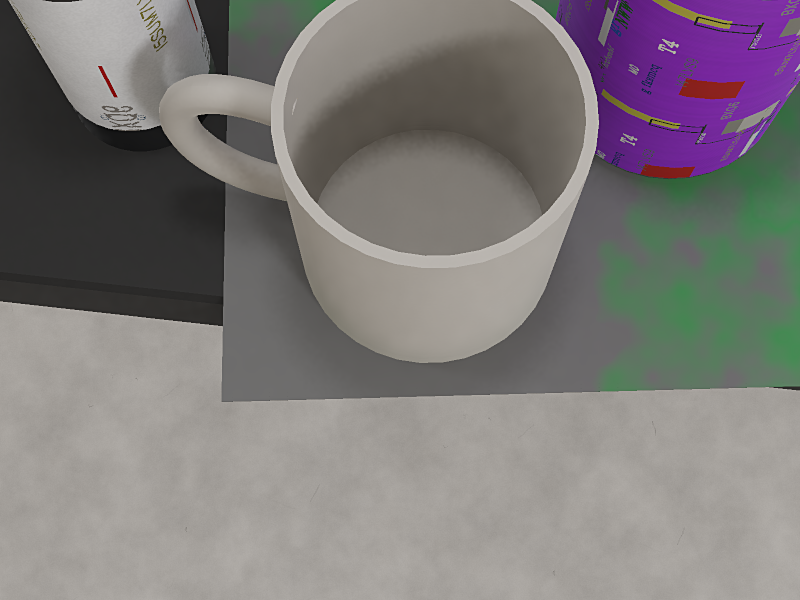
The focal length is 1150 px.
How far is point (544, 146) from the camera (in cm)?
32.6
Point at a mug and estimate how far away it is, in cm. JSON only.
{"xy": [414, 163], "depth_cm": 35.9}
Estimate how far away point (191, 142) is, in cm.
31.7
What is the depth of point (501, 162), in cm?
35.9
